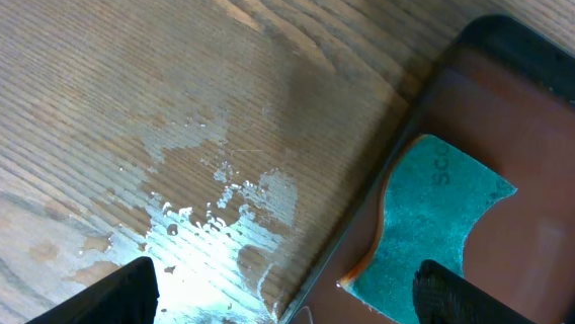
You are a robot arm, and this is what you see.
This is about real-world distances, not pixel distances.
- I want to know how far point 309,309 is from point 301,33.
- approx 19.9 centimetres
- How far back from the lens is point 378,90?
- That's 23.6 centimetres.
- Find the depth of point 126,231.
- That's 23.7 centimetres.
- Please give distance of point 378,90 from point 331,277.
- It comes to 13.9 centimetres.
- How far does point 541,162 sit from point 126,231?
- I'd say 30.7 centimetres.
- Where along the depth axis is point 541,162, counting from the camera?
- Roughly 23.9 centimetres from the viewpoint.
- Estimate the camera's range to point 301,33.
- I'd estimate 23.4 centimetres.
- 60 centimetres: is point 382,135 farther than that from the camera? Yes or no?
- no
